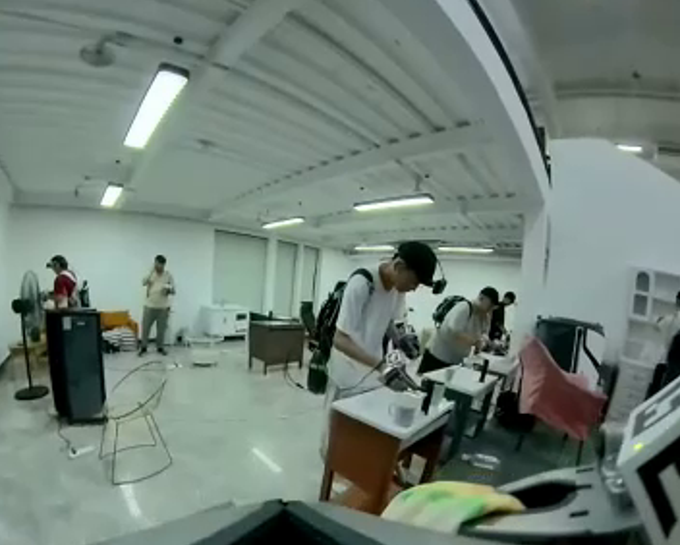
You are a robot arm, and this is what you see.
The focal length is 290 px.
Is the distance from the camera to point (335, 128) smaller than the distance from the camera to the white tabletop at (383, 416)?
no
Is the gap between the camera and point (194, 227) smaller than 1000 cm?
yes
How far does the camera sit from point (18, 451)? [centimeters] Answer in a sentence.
From the viewpoint of this photo, point (18, 451) is 111.1 cm away.
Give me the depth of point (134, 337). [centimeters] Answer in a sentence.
The distance from the camera to point (134, 337) is 459.7 cm.
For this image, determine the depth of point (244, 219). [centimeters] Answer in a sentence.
The range from the camera to point (244, 219) is 581.3 cm.
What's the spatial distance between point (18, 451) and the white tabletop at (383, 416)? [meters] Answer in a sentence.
A straight line from point (18, 451) to the white tabletop at (383, 416) would be 2.759 m long.
